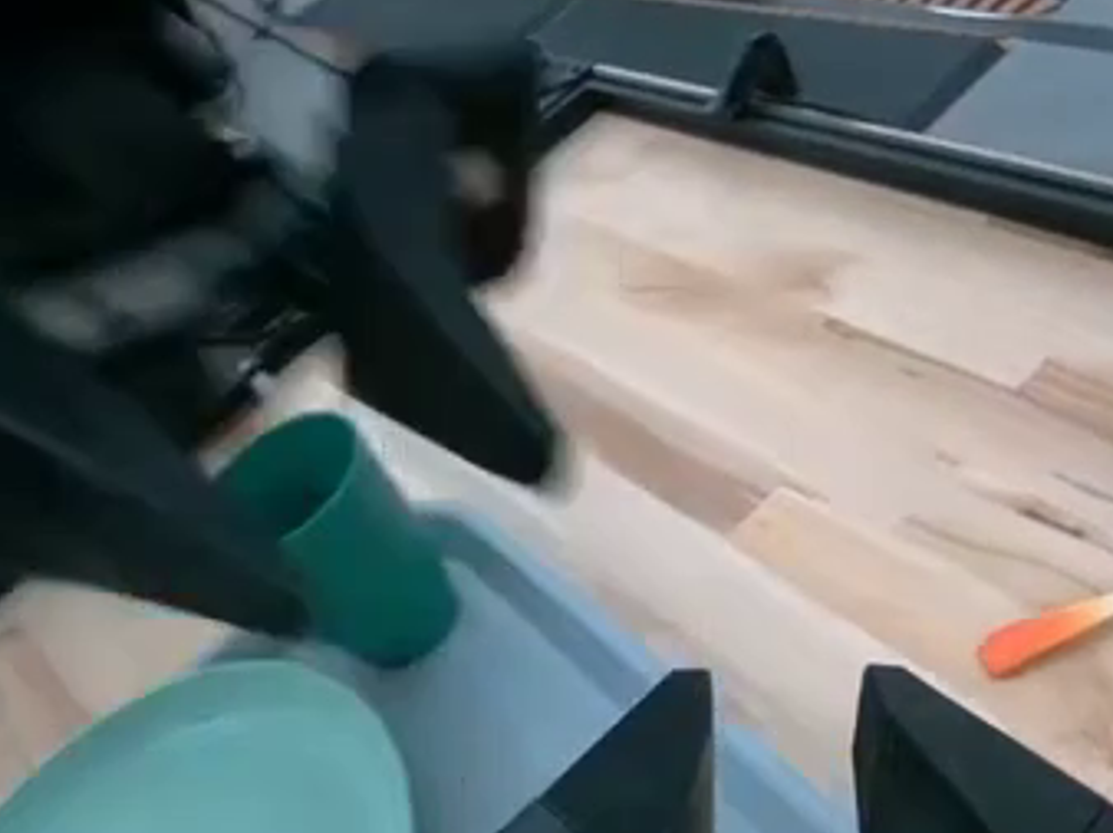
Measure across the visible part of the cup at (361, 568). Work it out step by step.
True size ≈ 12.1 cm
Endpoints: (273, 428), (417, 656)
Apparent size = √((417 - 273)² + (656 - 428)²) = 270 px
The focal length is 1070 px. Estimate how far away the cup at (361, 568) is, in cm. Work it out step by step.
Distance from the camera = focal length · true size / apparent size = 1070 · 12.1 / 270 = 48.0 cm
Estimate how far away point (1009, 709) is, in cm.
38.0
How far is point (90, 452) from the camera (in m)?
0.15
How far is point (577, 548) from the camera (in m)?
0.51
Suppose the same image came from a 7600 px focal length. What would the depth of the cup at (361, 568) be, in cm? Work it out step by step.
Distance from the camera = focal length · true size / apparent size = 7600 · 12.1 / 270 = 340.6 cm
